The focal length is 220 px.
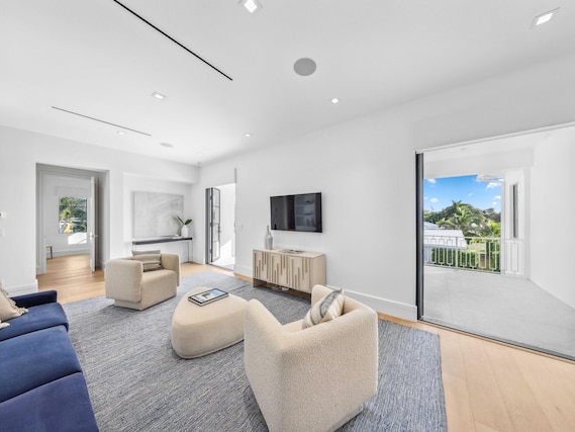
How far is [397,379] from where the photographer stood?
1.76 m

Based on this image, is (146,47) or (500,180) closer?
(146,47)

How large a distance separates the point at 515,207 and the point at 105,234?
947 centimetres

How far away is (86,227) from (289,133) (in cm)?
807

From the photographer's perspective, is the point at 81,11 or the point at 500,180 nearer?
the point at 81,11

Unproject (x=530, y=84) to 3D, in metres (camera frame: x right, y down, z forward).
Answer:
(2.34, -1.26, 2.01)

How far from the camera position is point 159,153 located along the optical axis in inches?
205

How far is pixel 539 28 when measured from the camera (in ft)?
5.40

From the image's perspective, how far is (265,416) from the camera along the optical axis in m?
1.31

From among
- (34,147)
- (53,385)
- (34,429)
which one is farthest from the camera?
(34,147)

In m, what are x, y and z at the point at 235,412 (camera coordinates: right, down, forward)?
(-0.34, 1.33, 1.53)

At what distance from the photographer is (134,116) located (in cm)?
337

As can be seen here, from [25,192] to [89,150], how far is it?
122cm

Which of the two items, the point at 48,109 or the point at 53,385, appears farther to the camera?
the point at 48,109

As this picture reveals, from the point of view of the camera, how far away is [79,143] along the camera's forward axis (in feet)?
14.8

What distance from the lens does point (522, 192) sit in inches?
180

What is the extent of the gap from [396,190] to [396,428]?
7.72 feet

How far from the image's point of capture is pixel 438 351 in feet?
6.86

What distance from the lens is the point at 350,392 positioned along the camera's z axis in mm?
1326

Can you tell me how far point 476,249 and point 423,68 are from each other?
5314mm

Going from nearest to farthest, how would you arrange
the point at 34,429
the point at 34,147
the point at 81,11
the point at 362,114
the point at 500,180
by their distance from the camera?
the point at 34,429
the point at 81,11
the point at 362,114
the point at 34,147
the point at 500,180

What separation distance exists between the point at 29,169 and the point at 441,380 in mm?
6411

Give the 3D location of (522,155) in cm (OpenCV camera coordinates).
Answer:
(487, -125, 432)
